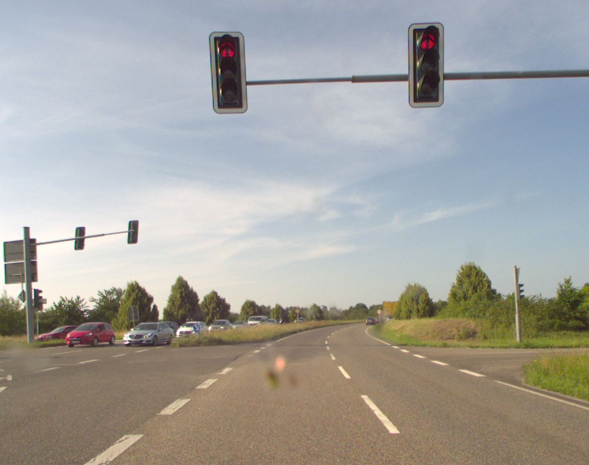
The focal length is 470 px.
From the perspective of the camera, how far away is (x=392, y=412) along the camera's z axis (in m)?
7.33

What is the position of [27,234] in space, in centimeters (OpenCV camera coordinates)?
(-1643, 18, 2928)

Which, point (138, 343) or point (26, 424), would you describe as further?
point (138, 343)

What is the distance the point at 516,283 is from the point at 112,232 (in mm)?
22692

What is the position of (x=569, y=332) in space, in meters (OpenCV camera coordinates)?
(16.08, 5.80, 27.54)

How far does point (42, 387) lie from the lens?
10.5 metres

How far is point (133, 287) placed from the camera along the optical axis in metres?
67.6

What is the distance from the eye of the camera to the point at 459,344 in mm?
25659

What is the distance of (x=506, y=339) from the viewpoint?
82.2 ft

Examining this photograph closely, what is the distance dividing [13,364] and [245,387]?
11756 millimetres

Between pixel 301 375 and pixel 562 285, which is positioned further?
pixel 562 285

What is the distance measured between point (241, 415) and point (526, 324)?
26.0m

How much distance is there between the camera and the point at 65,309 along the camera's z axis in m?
75.4

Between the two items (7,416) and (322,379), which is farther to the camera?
(322,379)

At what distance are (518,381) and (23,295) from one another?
28481mm

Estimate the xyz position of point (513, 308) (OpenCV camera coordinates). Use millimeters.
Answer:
(13944, 4780, 30106)

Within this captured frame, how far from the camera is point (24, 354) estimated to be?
22.6 metres

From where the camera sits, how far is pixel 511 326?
94.0ft

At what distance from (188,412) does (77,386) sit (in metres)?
4.74

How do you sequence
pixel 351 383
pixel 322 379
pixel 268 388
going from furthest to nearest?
pixel 322 379 → pixel 351 383 → pixel 268 388

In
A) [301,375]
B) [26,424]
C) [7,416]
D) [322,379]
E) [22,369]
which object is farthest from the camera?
[22,369]

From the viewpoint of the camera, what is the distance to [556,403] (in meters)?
8.24

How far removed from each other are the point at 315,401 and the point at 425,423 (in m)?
2.43
